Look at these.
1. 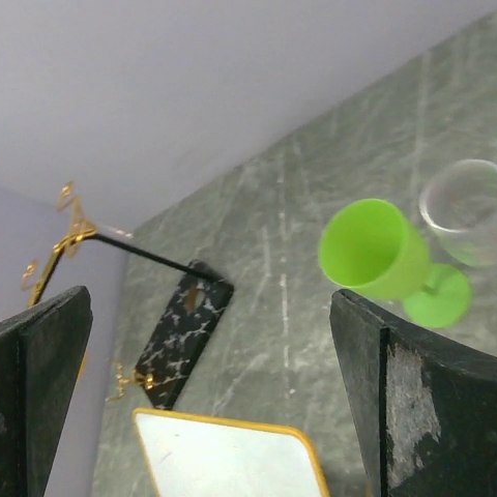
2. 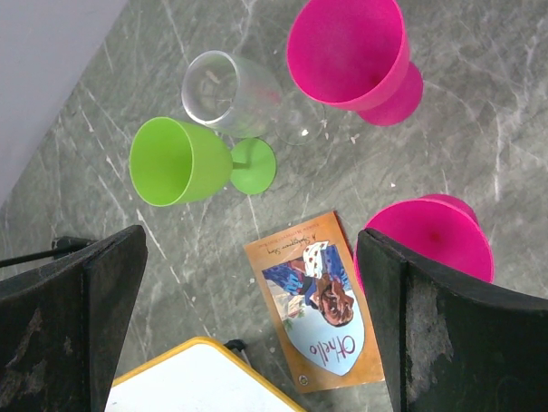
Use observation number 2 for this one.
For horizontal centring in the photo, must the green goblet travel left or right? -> Right
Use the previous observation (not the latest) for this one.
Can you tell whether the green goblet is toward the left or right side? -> Right
